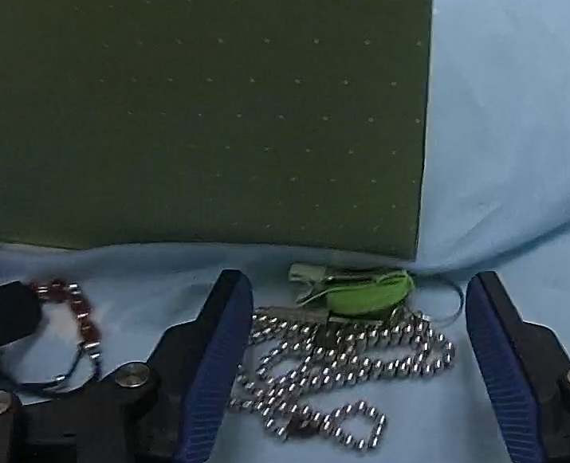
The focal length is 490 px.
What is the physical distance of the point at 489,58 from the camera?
7.91 inches

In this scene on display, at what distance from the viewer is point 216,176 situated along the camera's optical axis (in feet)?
0.425

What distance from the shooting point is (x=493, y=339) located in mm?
94

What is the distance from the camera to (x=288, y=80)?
0.327 feet

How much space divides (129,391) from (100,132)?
73 millimetres

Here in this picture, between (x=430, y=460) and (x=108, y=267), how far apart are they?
4.64 inches

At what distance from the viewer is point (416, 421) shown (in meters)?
0.119

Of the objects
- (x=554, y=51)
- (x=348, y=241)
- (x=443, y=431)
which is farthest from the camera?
(x=554, y=51)

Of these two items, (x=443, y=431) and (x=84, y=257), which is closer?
(x=443, y=431)

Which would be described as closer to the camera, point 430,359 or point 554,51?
point 430,359

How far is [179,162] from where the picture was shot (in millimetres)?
128

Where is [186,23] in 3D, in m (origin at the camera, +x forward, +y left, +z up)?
(0.093, 0.021, 0.042)

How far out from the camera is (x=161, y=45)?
0.099 meters

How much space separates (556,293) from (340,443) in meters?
0.076

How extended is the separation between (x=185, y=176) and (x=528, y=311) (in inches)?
4.13

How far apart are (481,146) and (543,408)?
0.123m

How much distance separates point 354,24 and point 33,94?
0.089m

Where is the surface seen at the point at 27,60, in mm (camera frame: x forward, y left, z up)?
(109, 69, 41)

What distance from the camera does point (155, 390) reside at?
0.082m

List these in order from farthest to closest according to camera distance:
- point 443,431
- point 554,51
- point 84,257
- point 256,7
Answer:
point 554,51 → point 84,257 → point 443,431 → point 256,7

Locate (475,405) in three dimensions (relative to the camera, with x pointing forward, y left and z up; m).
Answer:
(0.118, -0.048, -0.048)

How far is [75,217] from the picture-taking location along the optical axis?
0.524 ft

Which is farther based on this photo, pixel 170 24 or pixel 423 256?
pixel 423 256
